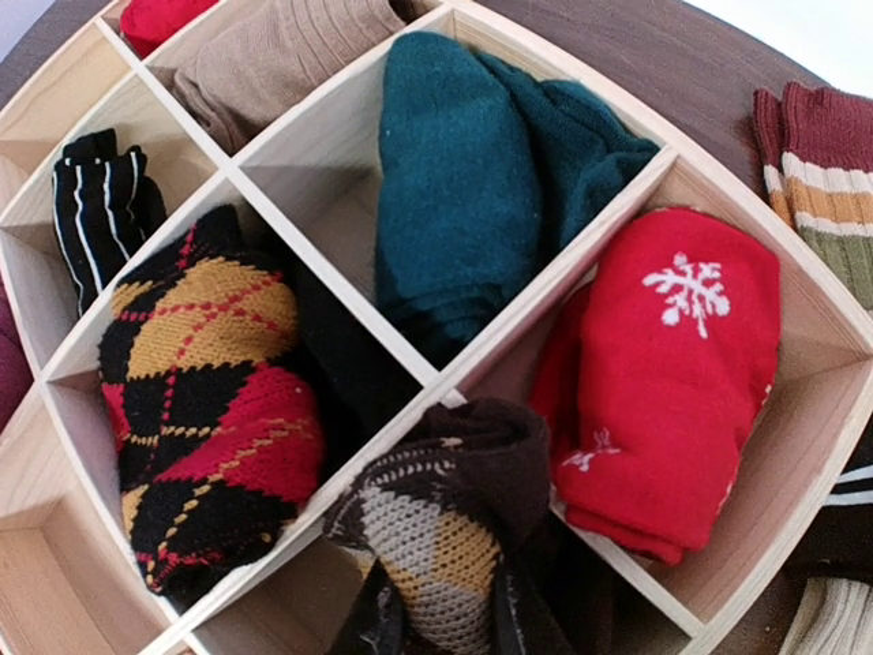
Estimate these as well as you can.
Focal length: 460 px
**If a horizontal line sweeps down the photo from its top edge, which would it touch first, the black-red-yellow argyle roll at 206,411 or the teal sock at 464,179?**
The teal sock

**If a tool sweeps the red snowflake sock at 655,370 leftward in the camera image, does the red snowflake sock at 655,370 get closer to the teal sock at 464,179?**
Yes

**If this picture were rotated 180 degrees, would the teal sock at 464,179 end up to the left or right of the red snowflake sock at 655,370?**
Right

